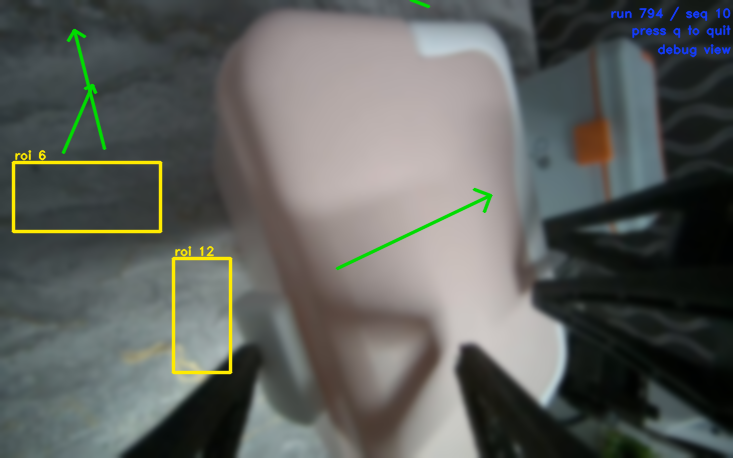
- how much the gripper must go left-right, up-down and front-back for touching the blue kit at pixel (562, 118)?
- Right: 26 cm, up: 4 cm, forward: 29 cm.
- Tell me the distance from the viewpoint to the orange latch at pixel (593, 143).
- 30 cm.
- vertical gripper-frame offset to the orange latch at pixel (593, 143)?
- Up: 2 cm.
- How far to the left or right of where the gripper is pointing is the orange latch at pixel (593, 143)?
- Right: 28 cm.
